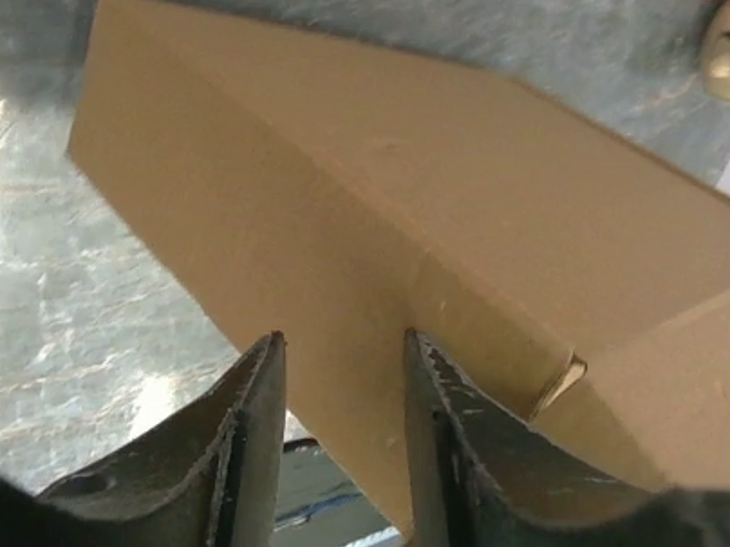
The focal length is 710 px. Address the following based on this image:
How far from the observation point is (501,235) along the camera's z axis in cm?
17.7

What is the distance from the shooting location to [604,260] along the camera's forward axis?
190mm

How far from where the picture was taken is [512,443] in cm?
8.4

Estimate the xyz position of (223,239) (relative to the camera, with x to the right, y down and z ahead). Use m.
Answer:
(-0.040, -0.010, 0.201)

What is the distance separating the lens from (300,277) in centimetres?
18.1

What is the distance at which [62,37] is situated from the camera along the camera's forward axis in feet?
0.813

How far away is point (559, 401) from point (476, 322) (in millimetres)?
23

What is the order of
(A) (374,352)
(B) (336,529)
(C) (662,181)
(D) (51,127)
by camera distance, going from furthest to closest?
1. (B) (336,529)
2. (C) (662,181)
3. (D) (51,127)
4. (A) (374,352)

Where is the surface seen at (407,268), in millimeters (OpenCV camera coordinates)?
(9, -1, 160)

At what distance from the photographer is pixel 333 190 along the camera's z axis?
17.2 centimetres

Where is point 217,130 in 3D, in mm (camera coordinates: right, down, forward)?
(-42, -41, 199)

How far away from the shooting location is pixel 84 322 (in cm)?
31.2

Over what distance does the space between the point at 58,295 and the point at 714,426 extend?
25.1cm

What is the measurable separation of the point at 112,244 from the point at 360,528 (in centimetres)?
36.0

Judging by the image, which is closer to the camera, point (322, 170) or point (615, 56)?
point (322, 170)

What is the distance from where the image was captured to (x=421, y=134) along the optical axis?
22.8 cm

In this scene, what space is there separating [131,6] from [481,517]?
0.217 metres

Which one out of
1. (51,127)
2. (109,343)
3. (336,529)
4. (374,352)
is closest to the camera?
(374,352)

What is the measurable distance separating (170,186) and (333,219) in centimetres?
6.8

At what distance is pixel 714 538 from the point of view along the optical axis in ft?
0.106

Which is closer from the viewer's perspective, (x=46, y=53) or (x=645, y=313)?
(x=645, y=313)

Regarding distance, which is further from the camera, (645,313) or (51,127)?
(51,127)

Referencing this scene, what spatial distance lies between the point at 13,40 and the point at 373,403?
18.0cm
